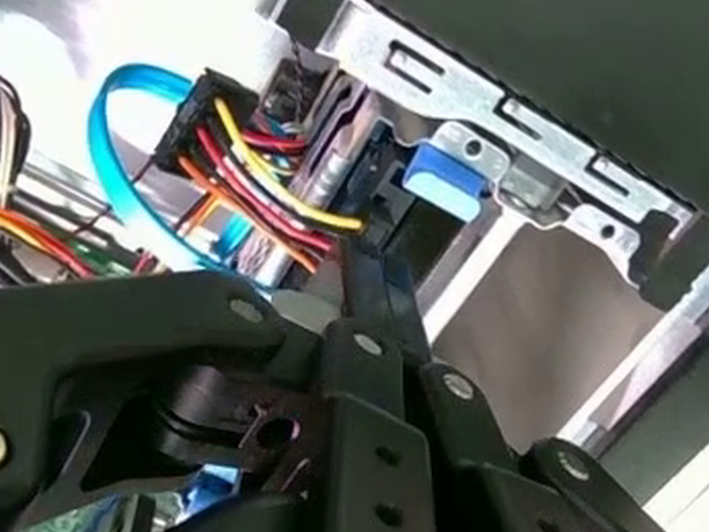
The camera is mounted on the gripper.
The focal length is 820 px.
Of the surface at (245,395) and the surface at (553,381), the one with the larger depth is the surface at (553,381).
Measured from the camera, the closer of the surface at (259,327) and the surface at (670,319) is the surface at (259,327).
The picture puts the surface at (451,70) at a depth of fifteen centimetres.
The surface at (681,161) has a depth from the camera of sixteen centimetres.
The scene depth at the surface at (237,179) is eighteen centimetres.
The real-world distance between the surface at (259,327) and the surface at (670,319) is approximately ten centimetres.
